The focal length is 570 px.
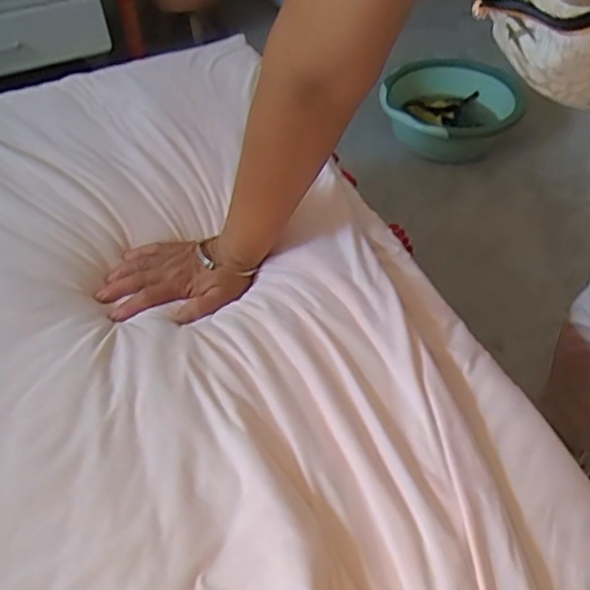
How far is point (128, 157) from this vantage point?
2.228ft

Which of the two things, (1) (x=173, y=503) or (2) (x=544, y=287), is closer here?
(1) (x=173, y=503)

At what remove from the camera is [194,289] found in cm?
58.9

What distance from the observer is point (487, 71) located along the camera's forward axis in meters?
1.55

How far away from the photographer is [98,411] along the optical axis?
470mm

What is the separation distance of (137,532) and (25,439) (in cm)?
12.7

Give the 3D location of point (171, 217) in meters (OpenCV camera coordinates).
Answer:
(-0.140, -0.088, 0.640)

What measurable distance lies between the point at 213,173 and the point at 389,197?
0.71 meters

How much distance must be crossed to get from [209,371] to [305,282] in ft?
0.45

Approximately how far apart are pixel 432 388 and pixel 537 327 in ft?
2.91

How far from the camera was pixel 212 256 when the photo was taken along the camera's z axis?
61.1 centimetres

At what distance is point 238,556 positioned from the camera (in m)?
0.39

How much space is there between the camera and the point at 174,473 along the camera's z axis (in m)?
0.43

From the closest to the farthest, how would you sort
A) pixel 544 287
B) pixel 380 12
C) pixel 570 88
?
pixel 570 88
pixel 380 12
pixel 544 287

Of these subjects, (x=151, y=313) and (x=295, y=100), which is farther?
(x=151, y=313)

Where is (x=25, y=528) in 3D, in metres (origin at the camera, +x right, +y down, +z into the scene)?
(-0.195, 0.169, 0.407)

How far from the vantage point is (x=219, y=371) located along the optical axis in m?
0.49

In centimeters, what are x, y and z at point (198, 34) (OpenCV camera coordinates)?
(-31.7, -85.6, 187.1)

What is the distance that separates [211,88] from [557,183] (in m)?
0.99

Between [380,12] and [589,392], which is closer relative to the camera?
[380,12]

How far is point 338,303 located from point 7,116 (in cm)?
55.0

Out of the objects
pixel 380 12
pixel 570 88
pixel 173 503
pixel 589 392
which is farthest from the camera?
pixel 589 392

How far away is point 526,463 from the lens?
0.45 m
